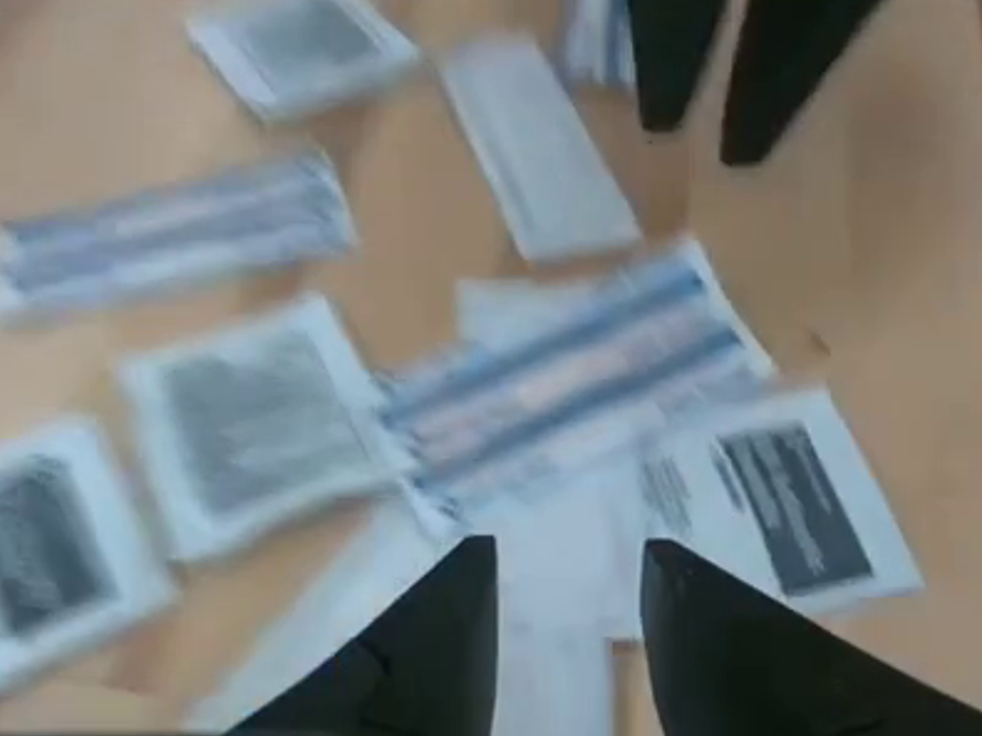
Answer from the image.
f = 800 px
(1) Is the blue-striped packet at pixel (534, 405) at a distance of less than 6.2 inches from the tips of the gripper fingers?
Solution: Yep
